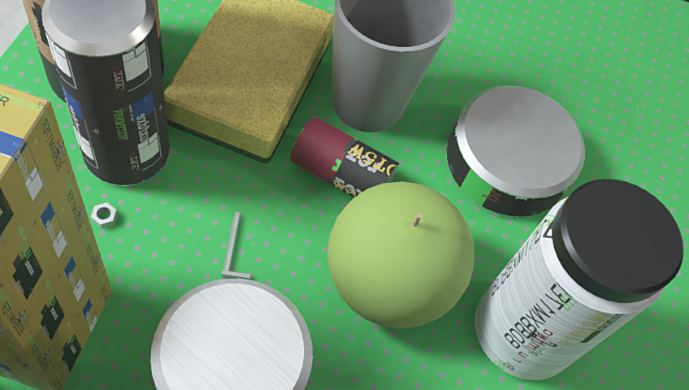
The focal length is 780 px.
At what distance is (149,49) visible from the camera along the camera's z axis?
0.389m

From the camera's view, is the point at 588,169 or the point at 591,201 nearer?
the point at 591,201

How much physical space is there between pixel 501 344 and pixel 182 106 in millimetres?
237

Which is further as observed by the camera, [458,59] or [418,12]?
[458,59]

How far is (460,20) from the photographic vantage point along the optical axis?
0.586m

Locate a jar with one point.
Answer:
(578, 278)

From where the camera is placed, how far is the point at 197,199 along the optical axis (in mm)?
485

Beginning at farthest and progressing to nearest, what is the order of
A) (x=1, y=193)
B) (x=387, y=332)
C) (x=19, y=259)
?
(x=387, y=332), (x=19, y=259), (x=1, y=193)

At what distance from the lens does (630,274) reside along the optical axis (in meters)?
0.344

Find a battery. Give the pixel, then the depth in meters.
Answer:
[340, 158], 0.477 meters

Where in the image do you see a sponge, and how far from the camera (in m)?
[249,74], 0.499 m

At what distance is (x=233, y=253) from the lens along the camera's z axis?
0.469 m

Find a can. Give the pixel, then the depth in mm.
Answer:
(514,151), 492 mm

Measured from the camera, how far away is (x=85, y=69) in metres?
0.378

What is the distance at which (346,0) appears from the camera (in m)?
0.474

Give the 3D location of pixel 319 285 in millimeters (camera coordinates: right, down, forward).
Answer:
(-15, 54, 469)

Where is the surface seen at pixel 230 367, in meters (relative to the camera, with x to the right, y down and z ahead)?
(-0.046, 0.069, 0.315)

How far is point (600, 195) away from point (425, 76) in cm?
22.0

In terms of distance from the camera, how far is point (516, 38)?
58.5 cm

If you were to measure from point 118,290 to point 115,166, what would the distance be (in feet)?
0.236

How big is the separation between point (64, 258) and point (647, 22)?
474 mm
